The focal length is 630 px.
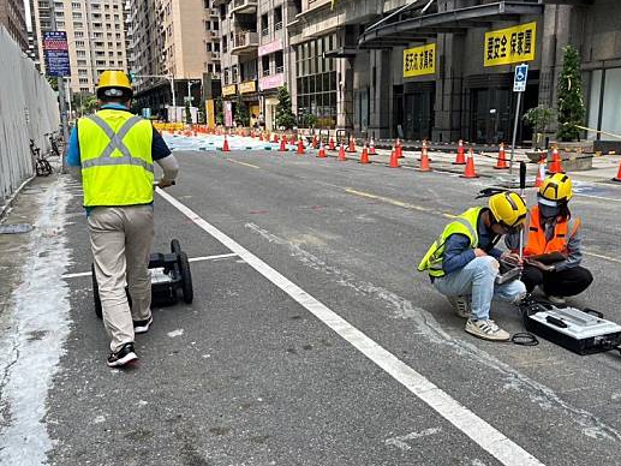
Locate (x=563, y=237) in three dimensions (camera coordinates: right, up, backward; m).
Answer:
(2.35, -0.04, -5.83)

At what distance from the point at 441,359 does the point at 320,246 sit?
13.6 feet

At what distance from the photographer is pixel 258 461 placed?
3.34m

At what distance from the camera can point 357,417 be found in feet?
12.5

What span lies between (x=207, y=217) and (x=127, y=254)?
6.33 meters

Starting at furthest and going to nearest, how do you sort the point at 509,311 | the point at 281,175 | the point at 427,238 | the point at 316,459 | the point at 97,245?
1. the point at 281,175
2. the point at 427,238
3. the point at 509,311
4. the point at 97,245
5. the point at 316,459

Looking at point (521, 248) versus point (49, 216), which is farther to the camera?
point (49, 216)

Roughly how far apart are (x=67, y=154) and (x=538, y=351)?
3.89 m

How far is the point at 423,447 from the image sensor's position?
3446 millimetres

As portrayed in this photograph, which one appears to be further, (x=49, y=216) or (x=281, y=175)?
(x=281, y=175)

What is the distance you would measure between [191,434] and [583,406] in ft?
7.92

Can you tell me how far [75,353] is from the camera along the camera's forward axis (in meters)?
4.92

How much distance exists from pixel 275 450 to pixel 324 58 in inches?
1884

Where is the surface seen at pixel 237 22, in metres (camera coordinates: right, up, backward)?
(-8.49, 24.42, -73.44)

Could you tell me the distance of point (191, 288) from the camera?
239 inches

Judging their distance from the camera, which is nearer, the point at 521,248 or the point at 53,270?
the point at 521,248

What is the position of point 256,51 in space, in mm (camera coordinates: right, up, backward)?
(-5918, 19926, -69347)

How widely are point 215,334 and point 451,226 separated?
7.11ft

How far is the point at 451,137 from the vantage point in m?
33.3

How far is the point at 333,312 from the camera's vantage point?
5.79 meters

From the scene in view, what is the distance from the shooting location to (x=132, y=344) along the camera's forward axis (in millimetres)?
4702

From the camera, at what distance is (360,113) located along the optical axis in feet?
145

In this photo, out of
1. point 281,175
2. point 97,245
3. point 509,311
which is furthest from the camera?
point 281,175
